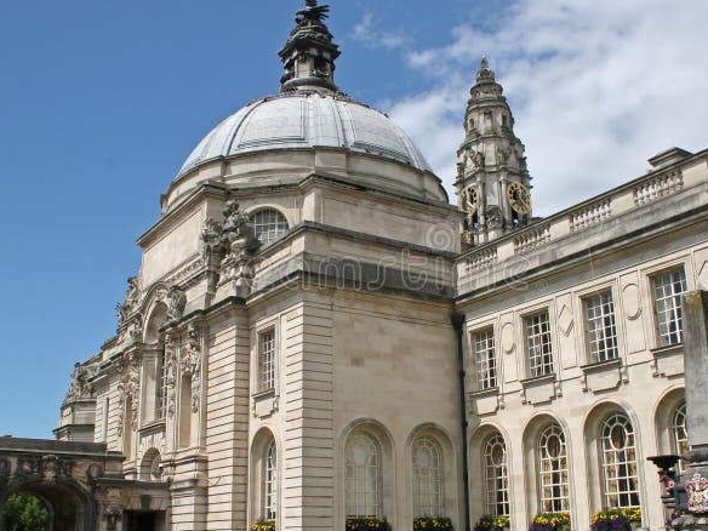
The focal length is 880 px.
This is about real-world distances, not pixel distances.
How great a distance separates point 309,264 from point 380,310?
2.89m

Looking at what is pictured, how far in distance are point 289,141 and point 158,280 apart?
8351 mm

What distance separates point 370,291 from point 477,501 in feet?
24.0

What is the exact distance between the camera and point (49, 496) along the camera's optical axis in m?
35.5

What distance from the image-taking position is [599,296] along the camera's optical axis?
24803 mm

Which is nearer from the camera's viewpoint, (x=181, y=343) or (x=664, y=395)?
(x=664, y=395)

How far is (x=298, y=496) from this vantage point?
25.1 metres

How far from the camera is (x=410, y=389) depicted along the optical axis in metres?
28.1

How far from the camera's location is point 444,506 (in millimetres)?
27833

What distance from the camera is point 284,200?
119 feet

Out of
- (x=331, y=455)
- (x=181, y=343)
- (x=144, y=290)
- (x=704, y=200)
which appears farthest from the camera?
(x=144, y=290)

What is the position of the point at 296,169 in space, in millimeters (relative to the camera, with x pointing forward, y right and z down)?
(37896, -2471, -4137)

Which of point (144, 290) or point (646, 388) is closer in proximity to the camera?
point (646, 388)

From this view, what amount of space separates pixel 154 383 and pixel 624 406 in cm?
1969

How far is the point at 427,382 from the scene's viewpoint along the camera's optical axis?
2849 cm

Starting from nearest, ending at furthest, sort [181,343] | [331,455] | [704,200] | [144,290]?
[704,200] → [331,455] → [181,343] → [144,290]

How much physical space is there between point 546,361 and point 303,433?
24.5ft

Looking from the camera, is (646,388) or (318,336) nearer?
(646,388)

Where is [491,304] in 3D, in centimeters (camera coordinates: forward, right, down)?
(2823, 440, 126)

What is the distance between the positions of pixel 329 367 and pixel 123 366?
15445 millimetres

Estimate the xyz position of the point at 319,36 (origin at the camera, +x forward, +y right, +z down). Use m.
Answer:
(49.42, -1.94, -12.81)

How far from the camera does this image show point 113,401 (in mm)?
40553

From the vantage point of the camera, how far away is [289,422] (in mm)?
26282
